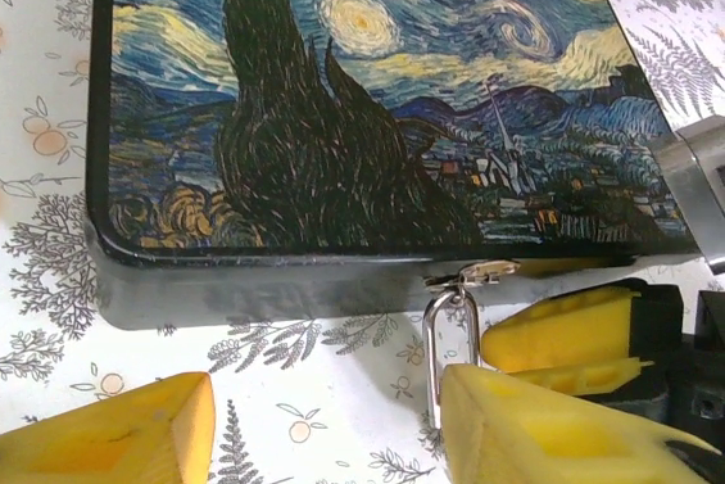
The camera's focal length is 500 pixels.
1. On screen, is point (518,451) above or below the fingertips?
below
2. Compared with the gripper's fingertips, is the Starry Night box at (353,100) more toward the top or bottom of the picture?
top
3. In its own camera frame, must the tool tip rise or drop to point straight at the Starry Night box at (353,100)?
up
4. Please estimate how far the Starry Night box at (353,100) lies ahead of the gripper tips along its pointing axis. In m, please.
~0.09 m
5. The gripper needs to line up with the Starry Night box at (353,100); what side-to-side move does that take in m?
right: 0.01 m
